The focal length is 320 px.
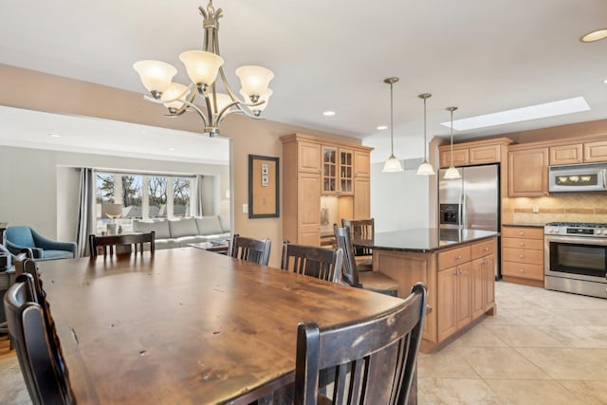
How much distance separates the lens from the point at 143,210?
7957mm

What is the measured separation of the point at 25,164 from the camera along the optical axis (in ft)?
20.1

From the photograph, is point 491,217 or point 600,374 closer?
point 600,374

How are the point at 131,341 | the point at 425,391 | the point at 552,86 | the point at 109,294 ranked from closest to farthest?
the point at 131,341
the point at 109,294
the point at 425,391
the point at 552,86

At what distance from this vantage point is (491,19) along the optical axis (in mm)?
1987

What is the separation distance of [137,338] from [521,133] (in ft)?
19.5

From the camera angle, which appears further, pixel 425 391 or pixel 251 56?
pixel 251 56

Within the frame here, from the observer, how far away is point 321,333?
543 millimetres

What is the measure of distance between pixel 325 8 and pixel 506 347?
2946 millimetres

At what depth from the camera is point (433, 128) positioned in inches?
190

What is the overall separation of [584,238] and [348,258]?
3578 mm

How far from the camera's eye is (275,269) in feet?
5.91

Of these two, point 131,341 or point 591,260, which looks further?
point 591,260

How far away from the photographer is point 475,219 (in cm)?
500

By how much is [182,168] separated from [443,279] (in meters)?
7.38

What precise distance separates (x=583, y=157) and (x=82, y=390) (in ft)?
18.4

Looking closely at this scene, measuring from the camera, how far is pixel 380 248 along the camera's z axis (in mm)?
2477

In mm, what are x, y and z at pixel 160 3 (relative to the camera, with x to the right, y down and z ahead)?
(-807, -1126, 1791)

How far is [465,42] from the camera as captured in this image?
2258 millimetres

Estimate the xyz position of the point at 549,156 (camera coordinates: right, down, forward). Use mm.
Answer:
(3496, -660, 4500)

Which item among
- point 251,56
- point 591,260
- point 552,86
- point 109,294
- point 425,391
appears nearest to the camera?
point 109,294

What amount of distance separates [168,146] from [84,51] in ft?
14.4

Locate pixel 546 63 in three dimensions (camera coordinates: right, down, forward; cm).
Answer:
(201, -115, 262)
